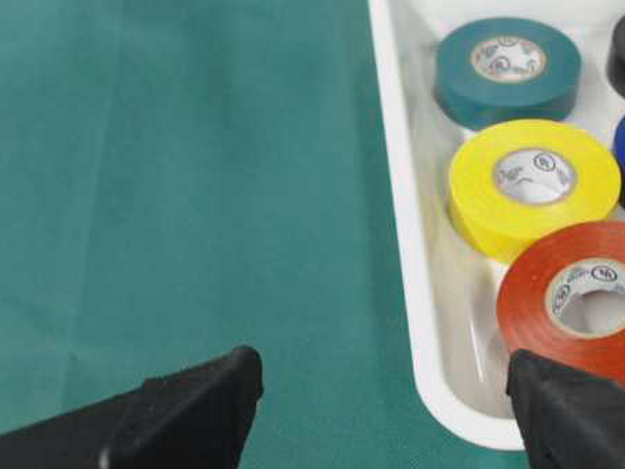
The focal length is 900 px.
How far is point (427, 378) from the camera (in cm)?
29.8
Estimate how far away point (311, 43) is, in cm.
48.0
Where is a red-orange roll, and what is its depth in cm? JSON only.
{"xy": [616, 257], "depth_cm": 34.3}
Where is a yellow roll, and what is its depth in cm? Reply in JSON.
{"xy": [529, 179], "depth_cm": 41.1}
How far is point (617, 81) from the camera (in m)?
0.448
